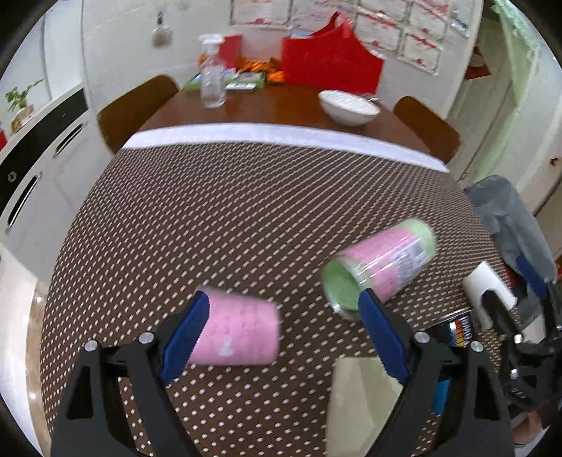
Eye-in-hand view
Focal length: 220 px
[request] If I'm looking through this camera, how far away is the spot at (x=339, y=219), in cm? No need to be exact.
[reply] Around 29 centimetres.
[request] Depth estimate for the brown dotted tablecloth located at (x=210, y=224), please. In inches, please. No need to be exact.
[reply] Around 10 inches.
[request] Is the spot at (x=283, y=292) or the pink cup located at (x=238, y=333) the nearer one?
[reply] The pink cup located at (x=238, y=333).
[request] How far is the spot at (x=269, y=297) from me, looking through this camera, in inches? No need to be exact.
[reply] Around 9 inches.
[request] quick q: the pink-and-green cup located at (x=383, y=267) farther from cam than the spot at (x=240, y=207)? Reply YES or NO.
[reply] NO.
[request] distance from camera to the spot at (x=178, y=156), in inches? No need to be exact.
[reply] Around 14 inches.
